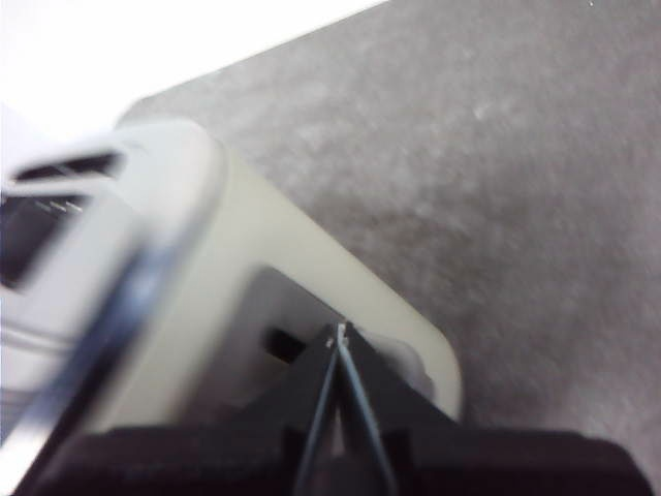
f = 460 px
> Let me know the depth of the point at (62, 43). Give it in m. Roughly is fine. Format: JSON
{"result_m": 0.85}
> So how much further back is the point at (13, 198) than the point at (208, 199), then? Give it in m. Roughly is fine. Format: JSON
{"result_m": 0.06}
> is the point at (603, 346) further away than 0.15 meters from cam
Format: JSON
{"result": true}
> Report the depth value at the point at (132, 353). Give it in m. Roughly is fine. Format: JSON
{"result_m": 0.11}
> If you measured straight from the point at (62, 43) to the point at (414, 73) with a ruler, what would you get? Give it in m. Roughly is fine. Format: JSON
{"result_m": 0.76}
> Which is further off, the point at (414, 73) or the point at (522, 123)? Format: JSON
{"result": "point at (414, 73)"}
